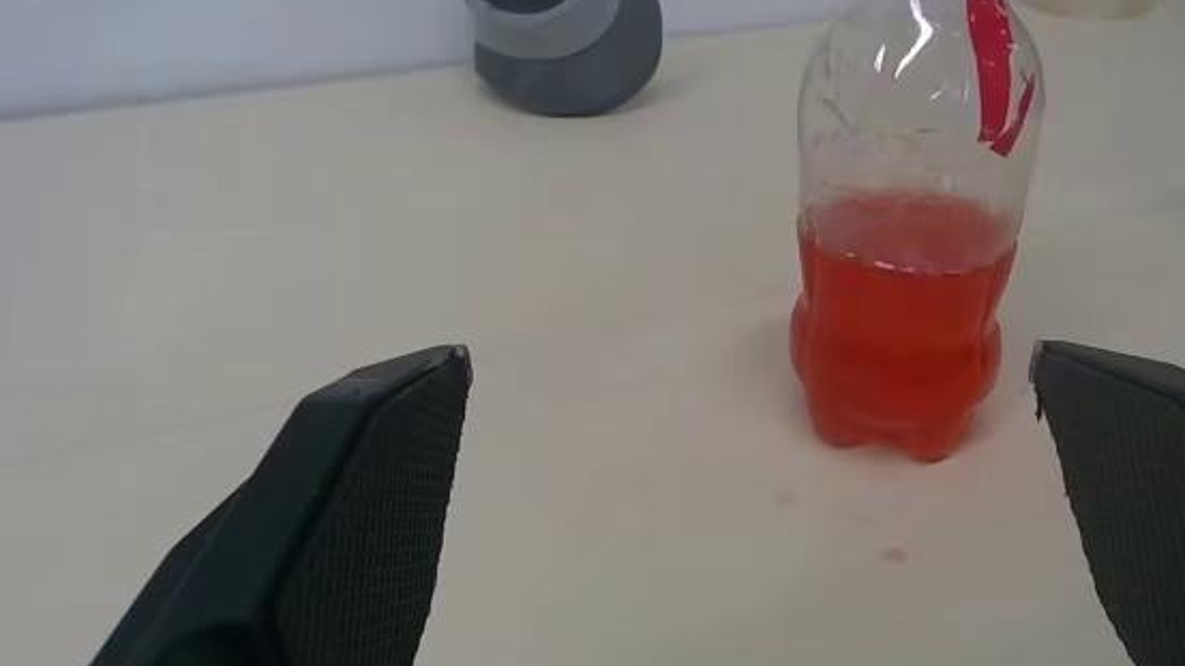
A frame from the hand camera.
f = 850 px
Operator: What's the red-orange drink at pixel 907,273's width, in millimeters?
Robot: Approximately 62 millimeters.
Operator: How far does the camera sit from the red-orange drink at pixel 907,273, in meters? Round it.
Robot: Roughly 0.23 meters.
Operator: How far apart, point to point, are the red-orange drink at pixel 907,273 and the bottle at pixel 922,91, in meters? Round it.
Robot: It comes to 0.05 meters.
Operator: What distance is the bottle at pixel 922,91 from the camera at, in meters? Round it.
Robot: Around 0.20 meters.
